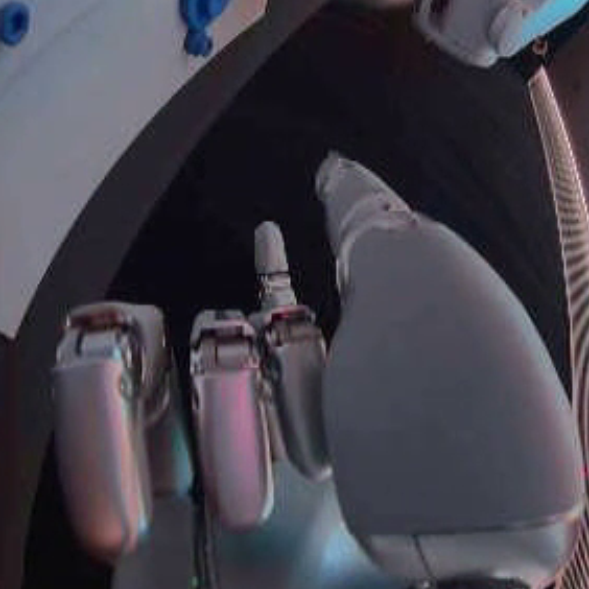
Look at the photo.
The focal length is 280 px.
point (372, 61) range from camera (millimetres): 981
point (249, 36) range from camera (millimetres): 327
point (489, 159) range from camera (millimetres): 1046
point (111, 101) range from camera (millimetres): 164
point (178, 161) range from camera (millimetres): 333
